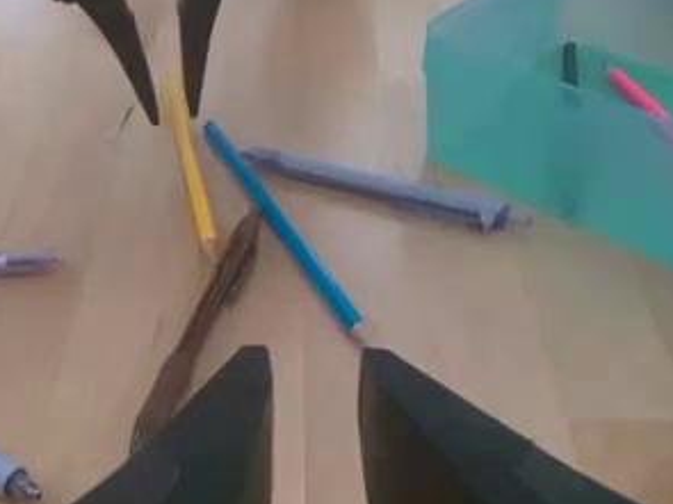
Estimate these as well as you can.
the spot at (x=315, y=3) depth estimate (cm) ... 53.4
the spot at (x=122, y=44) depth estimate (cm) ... 33.0
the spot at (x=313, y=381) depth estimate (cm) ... 28.0
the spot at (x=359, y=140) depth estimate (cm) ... 40.6
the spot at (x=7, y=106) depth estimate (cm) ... 41.5
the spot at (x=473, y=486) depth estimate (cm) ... 7.1
